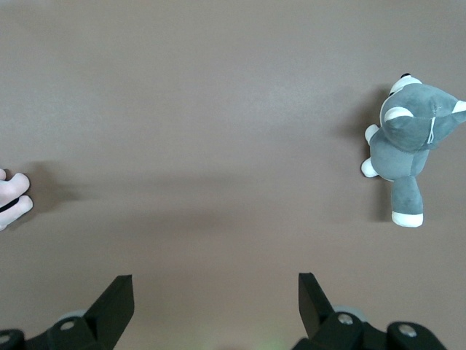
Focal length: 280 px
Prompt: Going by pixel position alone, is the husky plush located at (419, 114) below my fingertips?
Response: no

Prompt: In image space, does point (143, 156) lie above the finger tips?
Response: yes

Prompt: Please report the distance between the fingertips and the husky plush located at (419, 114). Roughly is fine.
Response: 0.44 m

